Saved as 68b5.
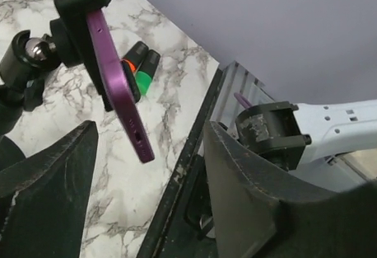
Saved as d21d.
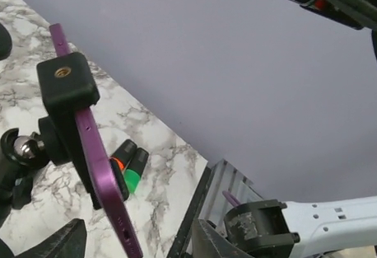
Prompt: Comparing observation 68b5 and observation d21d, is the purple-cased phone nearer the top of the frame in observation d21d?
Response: No

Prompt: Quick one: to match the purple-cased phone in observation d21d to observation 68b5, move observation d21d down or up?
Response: Up

